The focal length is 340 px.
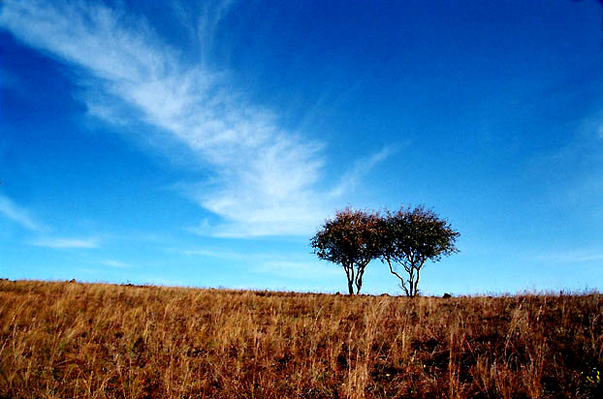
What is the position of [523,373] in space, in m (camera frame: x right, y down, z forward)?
(4.51, 3.54, 6.93)

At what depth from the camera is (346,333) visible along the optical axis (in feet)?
34.9

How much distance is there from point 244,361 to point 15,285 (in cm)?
1636

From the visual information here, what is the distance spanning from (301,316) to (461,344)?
6.41 m

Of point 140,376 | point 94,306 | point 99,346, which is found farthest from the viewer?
point 94,306

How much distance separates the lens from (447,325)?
10859mm

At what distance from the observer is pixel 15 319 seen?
39.7 feet

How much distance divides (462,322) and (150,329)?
10136mm

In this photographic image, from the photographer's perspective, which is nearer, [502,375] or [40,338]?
[502,375]

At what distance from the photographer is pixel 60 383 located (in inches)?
318

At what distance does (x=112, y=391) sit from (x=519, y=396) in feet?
28.0

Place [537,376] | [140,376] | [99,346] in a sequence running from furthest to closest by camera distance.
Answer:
1. [99,346]
2. [140,376]
3. [537,376]

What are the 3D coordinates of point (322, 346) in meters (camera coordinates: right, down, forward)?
(0.60, 4.23, 9.81)

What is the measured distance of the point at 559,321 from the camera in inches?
396

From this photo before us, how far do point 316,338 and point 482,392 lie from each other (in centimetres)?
465

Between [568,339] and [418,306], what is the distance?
6126 mm

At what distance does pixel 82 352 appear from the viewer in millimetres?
9680

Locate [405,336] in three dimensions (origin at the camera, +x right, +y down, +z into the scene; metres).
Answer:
(2.97, 3.90, 9.69)

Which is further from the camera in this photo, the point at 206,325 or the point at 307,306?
the point at 307,306

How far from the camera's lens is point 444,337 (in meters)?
9.65

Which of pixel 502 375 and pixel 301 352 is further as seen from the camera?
pixel 301 352

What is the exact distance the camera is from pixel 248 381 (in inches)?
312

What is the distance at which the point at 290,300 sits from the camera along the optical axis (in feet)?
57.8
